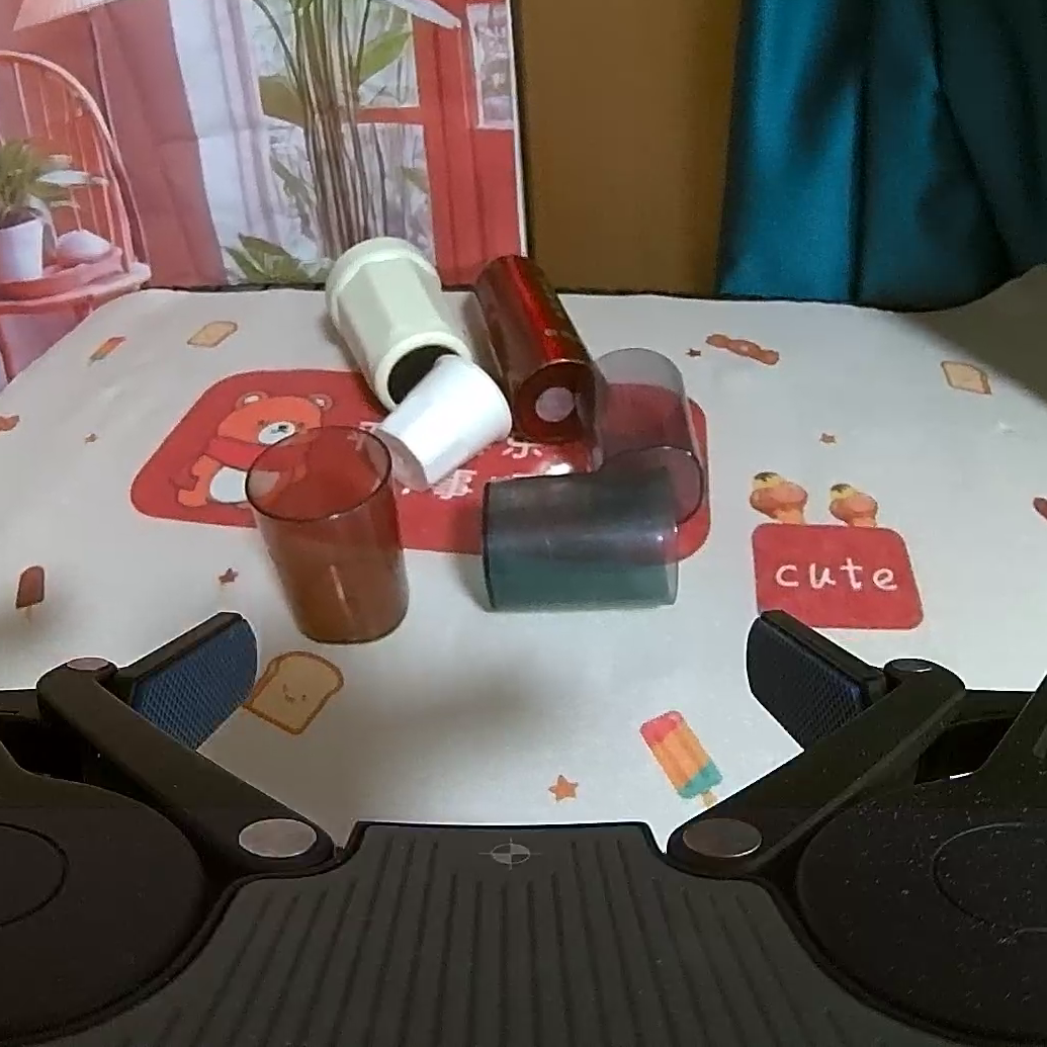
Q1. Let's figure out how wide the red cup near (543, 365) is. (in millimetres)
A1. 58 mm

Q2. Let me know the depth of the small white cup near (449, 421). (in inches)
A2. 17 in

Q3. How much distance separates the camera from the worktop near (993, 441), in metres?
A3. 0.46 m

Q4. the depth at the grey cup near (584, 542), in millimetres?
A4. 348 mm

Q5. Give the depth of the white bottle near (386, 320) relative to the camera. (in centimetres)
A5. 50 cm

